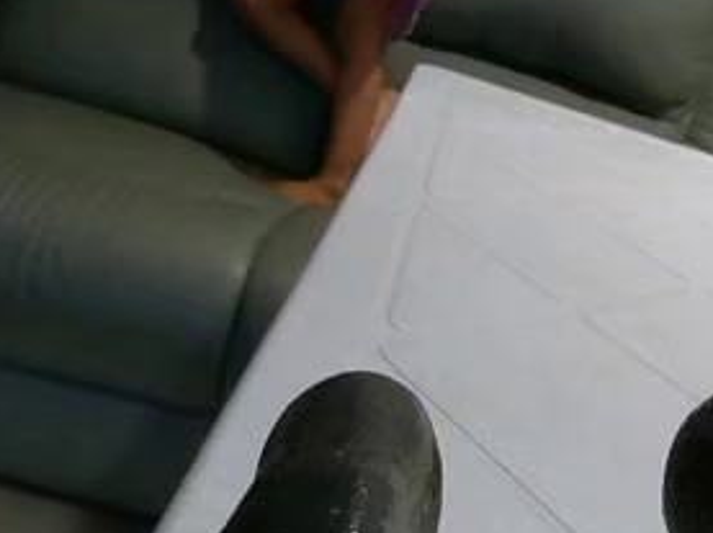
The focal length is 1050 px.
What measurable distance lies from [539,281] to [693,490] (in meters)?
0.342

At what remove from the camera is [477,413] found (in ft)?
1.003

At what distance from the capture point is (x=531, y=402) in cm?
32.1

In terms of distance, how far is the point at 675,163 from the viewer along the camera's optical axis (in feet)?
2.411

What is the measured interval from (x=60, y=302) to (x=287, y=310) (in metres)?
0.782

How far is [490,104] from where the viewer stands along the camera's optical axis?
28.41 inches

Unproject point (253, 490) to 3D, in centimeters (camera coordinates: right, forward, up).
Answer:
(-0.8, 7.9, -1.7)

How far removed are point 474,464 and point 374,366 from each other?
0.053 metres

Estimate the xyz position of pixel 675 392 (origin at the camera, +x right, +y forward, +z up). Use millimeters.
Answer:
(114, 360, -45)

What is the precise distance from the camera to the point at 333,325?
0.337 metres

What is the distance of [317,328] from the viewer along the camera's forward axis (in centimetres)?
33.2

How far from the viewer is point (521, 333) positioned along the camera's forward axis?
37.2 cm

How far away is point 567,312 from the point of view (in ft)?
1.330

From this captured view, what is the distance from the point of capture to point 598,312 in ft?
1.361

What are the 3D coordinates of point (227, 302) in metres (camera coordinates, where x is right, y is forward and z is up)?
(-0.127, 1.081, -0.039)

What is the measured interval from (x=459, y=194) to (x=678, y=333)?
147 mm
